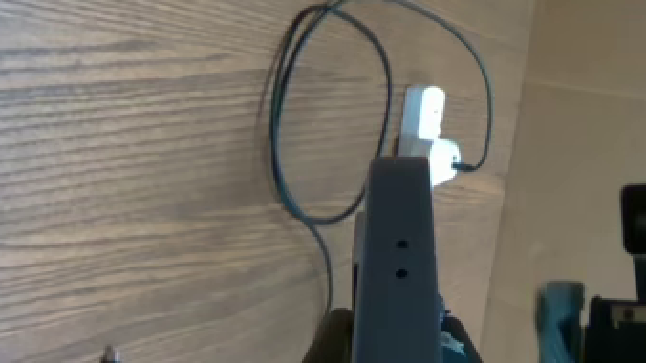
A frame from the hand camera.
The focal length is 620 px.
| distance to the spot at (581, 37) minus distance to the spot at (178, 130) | 510 mm. |
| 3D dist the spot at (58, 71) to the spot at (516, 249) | 846 mm. |
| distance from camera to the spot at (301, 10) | 523 mm. |
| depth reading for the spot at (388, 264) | 95 mm. |
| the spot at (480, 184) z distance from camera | 949 mm. |
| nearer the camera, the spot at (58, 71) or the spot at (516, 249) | The spot at (58, 71). |
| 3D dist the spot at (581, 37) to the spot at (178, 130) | 757 mm. |
